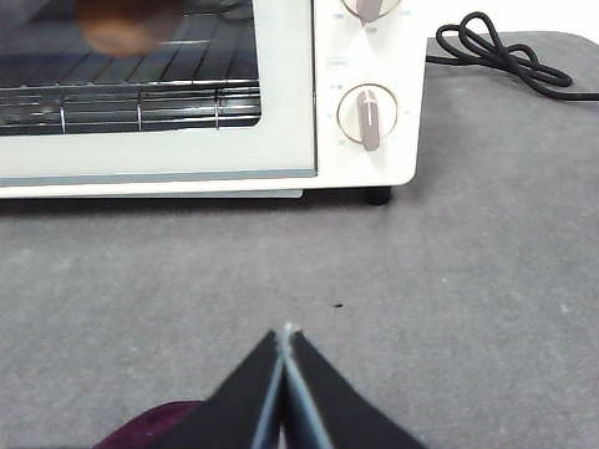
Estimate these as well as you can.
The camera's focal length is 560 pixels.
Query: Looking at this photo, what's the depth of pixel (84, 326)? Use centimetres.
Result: 30.8 cm
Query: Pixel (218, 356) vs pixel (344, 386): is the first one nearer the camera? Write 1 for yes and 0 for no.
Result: 0
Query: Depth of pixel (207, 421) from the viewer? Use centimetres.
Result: 8.6 cm
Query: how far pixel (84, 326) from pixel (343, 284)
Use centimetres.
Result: 14.9 cm
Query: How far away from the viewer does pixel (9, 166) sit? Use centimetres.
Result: 36.8 cm
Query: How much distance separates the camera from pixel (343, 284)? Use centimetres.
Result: 33.5 cm
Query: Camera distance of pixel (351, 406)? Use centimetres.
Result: 9.3 cm
